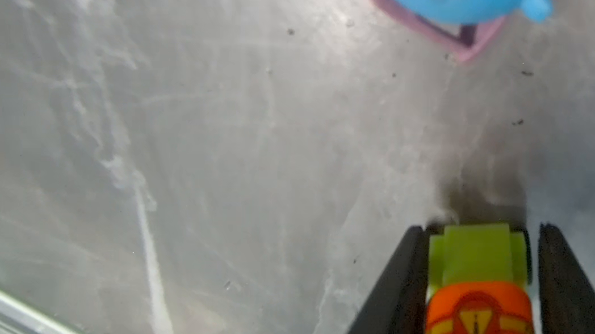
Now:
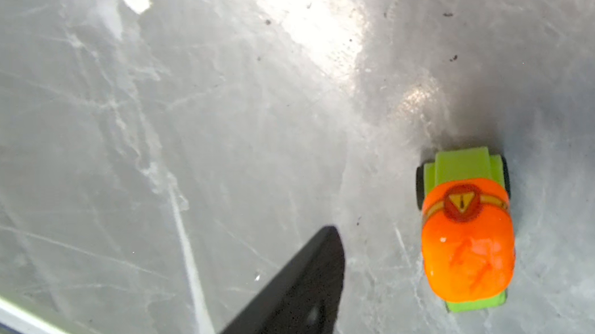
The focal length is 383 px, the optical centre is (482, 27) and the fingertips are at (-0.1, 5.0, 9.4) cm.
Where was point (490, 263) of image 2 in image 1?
out of view
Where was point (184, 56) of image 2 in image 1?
[172, 48]
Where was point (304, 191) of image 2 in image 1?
[298, 219]
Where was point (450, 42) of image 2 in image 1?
[519, 104]
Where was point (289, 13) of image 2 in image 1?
[321, 27]
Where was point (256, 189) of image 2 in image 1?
[241, 207]
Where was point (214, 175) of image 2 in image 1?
[192, 183]
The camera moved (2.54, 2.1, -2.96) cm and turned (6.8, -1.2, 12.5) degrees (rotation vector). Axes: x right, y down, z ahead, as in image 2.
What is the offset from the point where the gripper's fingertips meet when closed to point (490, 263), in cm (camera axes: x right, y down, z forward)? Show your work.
Match in image 1: out of view, so can't triangulate
Depth by eye: about 10.1 cm
Right of the camera: about 0.2 cm
Down from the camera: about 5.8 cm
Offset = (right, down, depth) - fingertips = (0.2, 5.8, 10.1) - (-0.1, 5.0, 9.4) = (0.3, 0.8, 0.7) cm
Between the fingers? maybe
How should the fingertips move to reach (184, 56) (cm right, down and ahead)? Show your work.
Match in image 1: (172, 48)
Lens distortion: small
With the camera's turn undone = (172, 48) rotated by (-6.8, 1.2, -12.5) degrees = (195, 160)
Parallax in y = 160 - 56 = 104 px
Pixels from centre = 160 - 27 = 133 px
Depth = (focal length * move down - pixels from centre * move ahead) / parallax = (383 * 2.1 - 133 * (-2.96)) / 104 = (804.3 - (-393.68)) / 104 = 1197.98 / 104 = 11.5 cm
Right of the camera = (x - centre x) * depth / focal length = (184 - 482) * 11.5 / 383 = -8.9 cm
Down from the camera = (y - centre y) * depth / focal length = (56 - 27) * 11.5 / 383 = 0.9 cm
Offset = (right, down, depth) - fingertips = (-8.9, 0.9, 11.5) - (-0.1, 5.0, 9.4) = (-8.8, -4.1, 2.1) cm
Between the fingers? no
